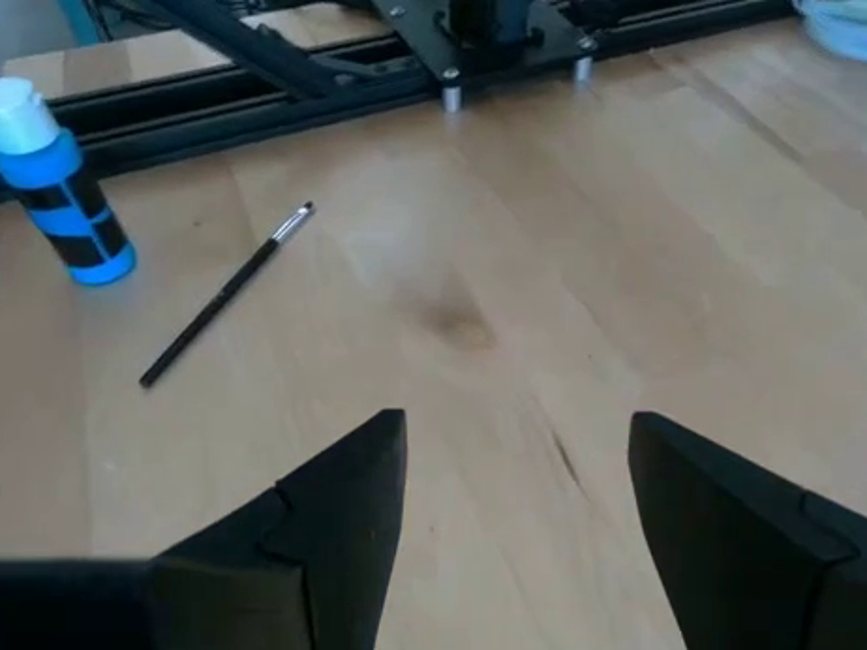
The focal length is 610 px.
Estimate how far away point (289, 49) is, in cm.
37.9
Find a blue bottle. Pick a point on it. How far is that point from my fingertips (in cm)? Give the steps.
Where the fingertips would meet: pixel (527, 437), depth: about 10.9 cm
Blue bottle: pixel (34, 156), depth: about 26.4 cm
Forward = object depth - fingertip depth = 26.4 - 10.9 = 15.5 cm
Right of the fingertips: about -20.0 cm
Down from the fingertips: about -9.5 cm
Straight-line distance = sqrt(forward^2 + right^2 + down^2) = sqrt(15.5^2 + (-20.0)^2 + (-9.5)^2) = 27.0 cm
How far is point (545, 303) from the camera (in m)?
0.312
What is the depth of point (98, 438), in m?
0.264
